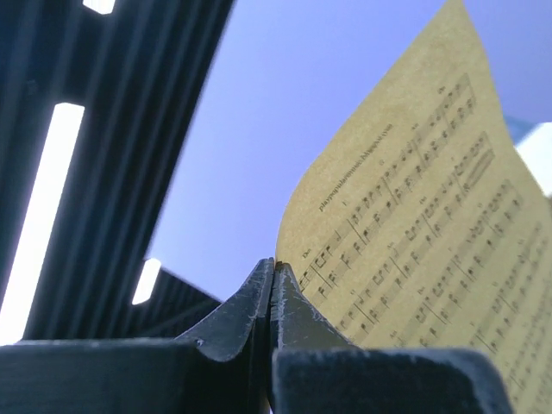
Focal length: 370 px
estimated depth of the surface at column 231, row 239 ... 878 mm.
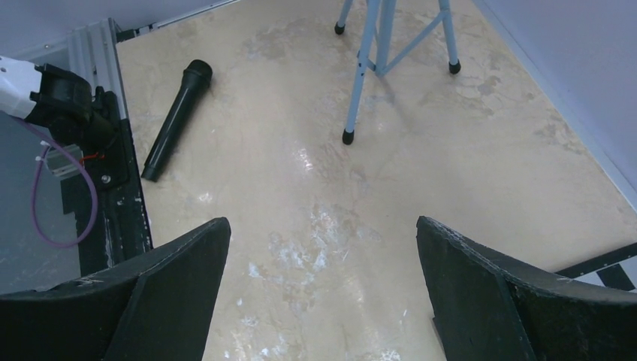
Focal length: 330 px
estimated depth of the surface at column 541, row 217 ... 485 mm.
